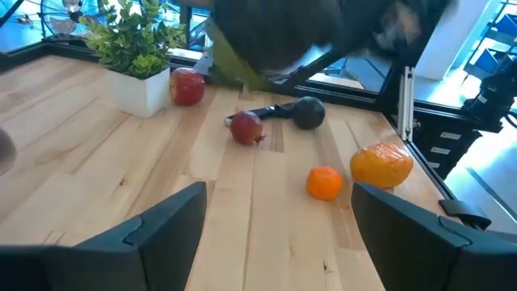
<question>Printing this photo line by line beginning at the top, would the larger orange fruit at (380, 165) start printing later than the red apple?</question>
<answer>yes</answer>
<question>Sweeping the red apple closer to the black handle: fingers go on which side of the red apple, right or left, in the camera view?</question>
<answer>left</answer>
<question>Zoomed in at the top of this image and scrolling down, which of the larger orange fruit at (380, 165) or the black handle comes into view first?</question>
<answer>the black handle</answer>
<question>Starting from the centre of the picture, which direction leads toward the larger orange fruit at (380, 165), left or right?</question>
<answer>right</answer>
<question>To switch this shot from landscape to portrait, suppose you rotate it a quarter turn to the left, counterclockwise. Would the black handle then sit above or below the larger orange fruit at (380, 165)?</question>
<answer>below</answer>
